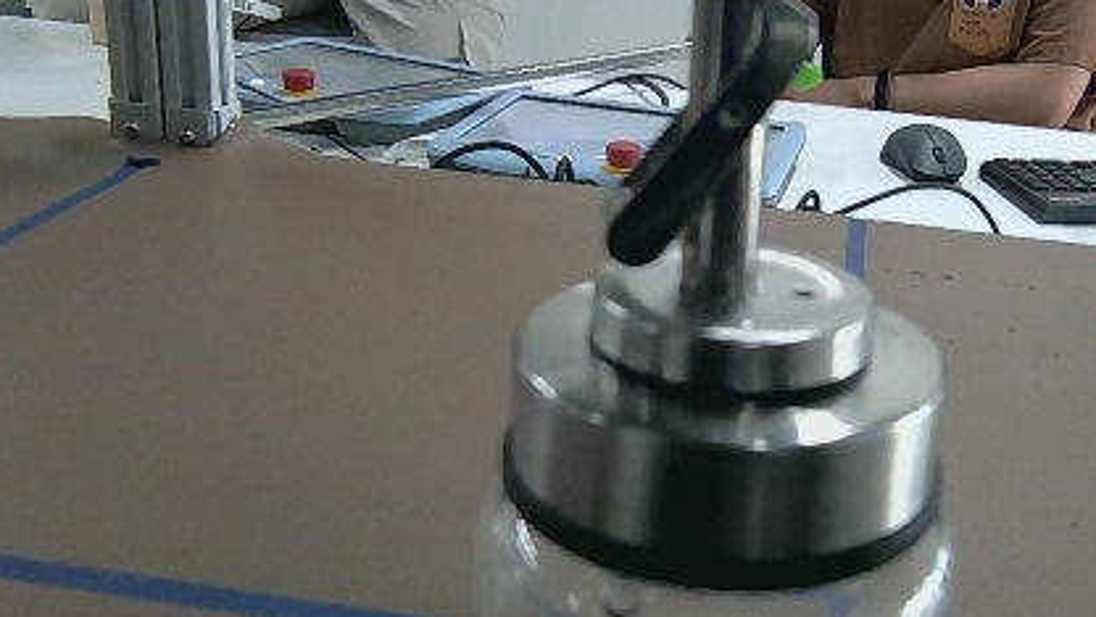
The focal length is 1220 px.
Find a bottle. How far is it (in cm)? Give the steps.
Location: (712, 557)
Edges: (512, 420), (933, 420)
Span in pixels = 933 - 512 = 421 px
Physical span ~ 4.7 cm
Distance = focal length * physical span / span in pixels = 1220 * 4.7 / 421 = 13.6 cm
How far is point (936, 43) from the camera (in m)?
1.583
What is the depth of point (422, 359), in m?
0.493
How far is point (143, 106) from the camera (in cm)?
69.4
